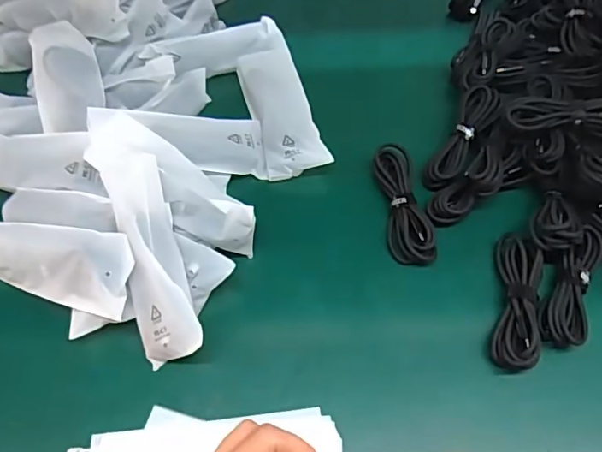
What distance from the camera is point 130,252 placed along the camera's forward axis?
0.39 metres

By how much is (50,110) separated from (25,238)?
148mm

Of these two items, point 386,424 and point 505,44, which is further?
point 505,44

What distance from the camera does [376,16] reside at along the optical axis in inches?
24.43

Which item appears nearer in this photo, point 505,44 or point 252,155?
point 252,155

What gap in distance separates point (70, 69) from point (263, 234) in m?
0.25

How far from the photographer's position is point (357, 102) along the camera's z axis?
55.3cm

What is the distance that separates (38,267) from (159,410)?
0.14 meters

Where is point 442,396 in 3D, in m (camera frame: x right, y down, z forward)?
(0.105, 0.127, 0.388)

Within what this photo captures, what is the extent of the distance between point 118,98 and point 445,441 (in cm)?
42.0

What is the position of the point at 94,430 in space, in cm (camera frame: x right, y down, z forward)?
(-14.6, 14.4, 37.0)

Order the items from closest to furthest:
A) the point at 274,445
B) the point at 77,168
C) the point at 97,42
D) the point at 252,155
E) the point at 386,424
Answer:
1. the point at 274,445
2. the point at 386,424
3. the point at 77,168
4. the point at 252,155
5. the point at 97,42

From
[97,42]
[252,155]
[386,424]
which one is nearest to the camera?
[386,424]

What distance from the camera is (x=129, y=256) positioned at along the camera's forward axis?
0.39m

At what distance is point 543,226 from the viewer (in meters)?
0.41

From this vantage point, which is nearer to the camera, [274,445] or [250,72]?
[274,445]

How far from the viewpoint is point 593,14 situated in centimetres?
50.9

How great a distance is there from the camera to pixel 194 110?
1.725 feet

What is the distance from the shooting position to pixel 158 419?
0.37 metres

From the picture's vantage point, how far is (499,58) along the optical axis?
0.52m

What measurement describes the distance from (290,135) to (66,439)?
1.002 ft

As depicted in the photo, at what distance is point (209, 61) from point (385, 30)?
8.31 inches

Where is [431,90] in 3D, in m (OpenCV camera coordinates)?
(0.138, -0.143, 0.552)
